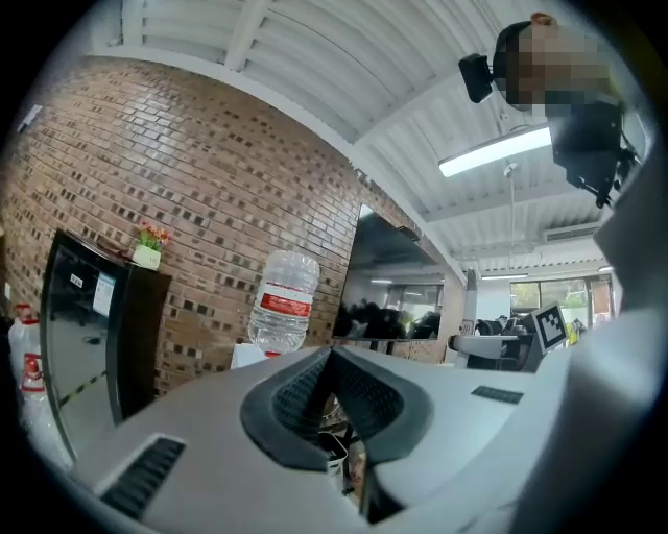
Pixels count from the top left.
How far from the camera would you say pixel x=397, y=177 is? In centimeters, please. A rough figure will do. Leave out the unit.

204

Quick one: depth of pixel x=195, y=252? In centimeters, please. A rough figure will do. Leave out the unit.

68

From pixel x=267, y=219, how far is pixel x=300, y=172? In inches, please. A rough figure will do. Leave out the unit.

19

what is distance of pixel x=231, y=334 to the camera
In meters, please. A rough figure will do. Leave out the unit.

0.75

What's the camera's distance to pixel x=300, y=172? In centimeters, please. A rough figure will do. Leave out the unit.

110

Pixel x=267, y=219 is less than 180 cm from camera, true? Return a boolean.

True

